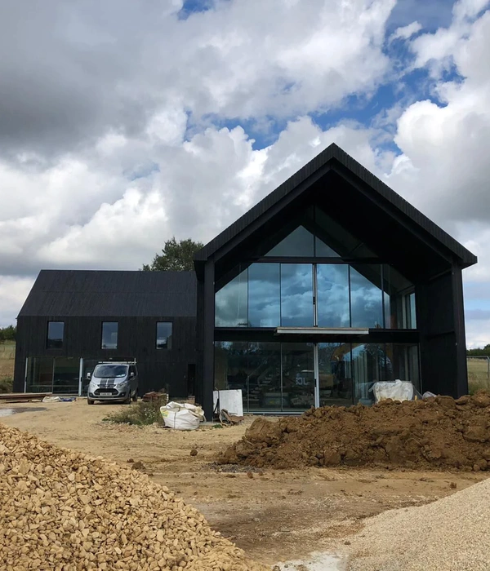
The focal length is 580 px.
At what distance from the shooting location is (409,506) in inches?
295

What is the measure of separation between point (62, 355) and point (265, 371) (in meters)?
16.8

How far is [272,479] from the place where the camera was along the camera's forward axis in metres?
9.21

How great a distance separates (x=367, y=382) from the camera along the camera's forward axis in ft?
60.1

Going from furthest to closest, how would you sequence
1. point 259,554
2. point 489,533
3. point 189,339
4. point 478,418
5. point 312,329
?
point 189,339 → point 312,329 → point 478,418 → point 259,554 → point 489,533

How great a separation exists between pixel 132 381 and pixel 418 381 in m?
12.7

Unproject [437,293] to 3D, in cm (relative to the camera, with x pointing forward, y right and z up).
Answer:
(1769, 590, -24)

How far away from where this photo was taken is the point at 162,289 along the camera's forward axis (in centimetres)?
3381

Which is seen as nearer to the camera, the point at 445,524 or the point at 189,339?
the point at 445,524

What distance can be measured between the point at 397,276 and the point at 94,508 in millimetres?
15598

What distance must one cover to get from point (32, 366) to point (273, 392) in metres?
18.1

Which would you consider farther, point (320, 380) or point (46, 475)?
point (320, 380)

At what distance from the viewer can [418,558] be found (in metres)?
4.78

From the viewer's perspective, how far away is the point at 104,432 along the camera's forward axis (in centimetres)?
1432

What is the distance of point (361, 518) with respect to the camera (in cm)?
680

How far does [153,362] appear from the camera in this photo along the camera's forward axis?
31.2 metres

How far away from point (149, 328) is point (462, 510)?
90.0 feet

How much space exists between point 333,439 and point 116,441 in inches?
197

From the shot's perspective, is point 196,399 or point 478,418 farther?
point 196,399

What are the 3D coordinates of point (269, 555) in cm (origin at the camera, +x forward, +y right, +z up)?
(548, 24, -258)

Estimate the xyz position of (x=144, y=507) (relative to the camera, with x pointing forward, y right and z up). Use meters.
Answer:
(5.15, -0.89, -1.99)

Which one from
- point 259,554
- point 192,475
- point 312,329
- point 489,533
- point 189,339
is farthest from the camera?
point 189,339

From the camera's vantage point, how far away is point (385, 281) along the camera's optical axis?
18.9 m
